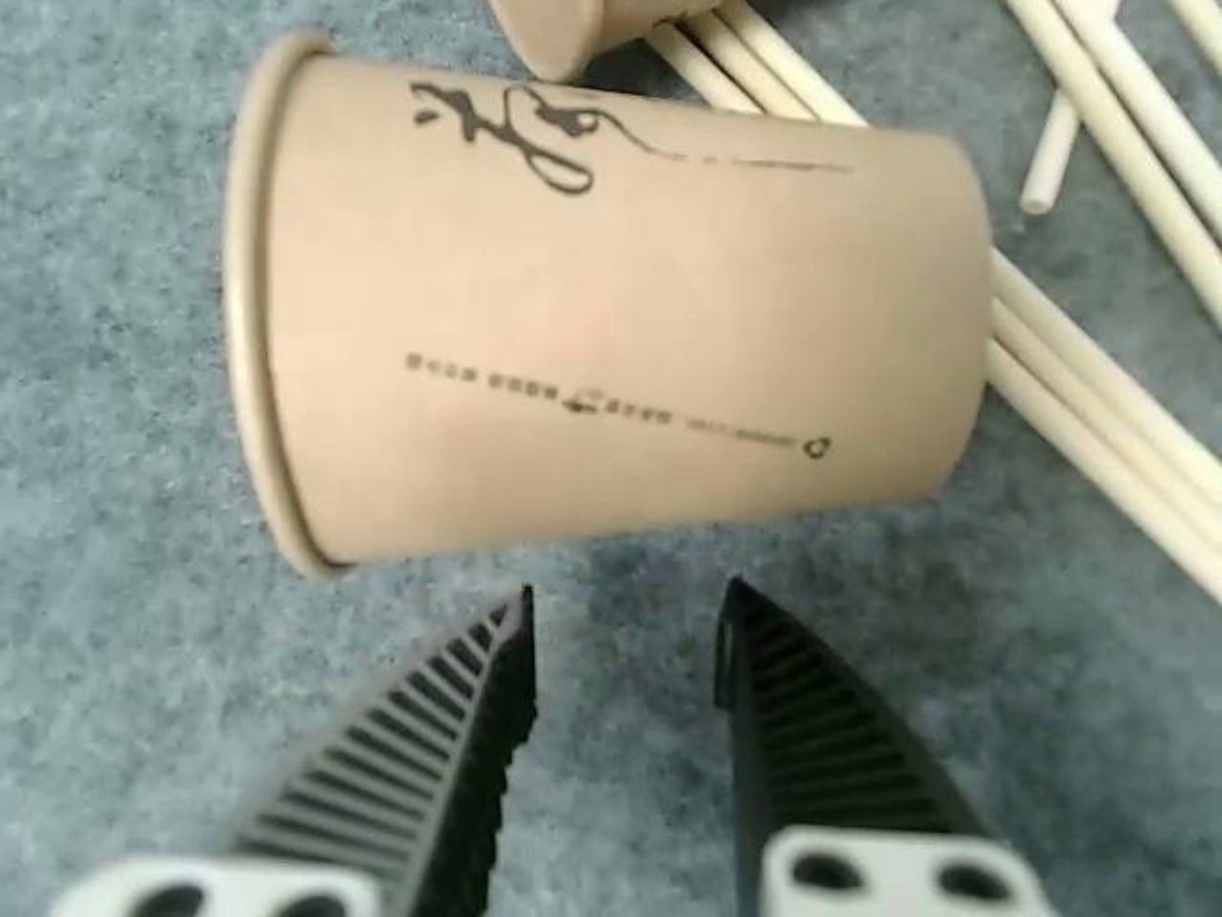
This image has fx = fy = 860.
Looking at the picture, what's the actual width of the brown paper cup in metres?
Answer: roughly 0.052m
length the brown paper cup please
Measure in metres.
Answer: roughly 0.083m
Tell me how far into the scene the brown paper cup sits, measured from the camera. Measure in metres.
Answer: roughly 0.091m
